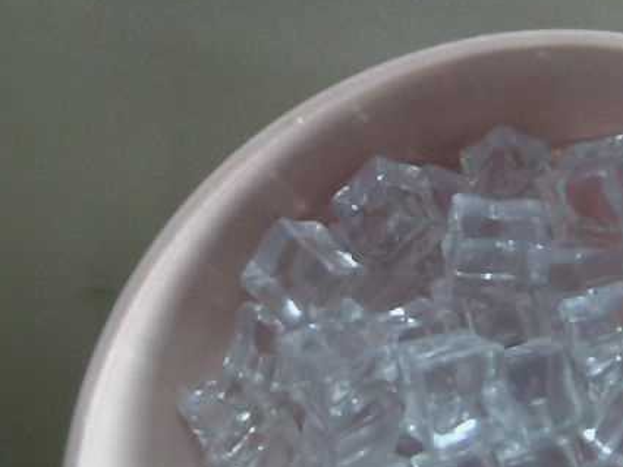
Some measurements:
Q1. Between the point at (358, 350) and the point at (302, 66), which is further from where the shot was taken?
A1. The point at (302, 66).

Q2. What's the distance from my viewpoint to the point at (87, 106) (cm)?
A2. Approx. 23.2cm.

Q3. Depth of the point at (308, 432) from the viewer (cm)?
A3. Approx. 17.9cm.

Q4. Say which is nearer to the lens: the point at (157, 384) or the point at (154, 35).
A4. The point at (157, 384).

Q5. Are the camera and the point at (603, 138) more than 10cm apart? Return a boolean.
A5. True

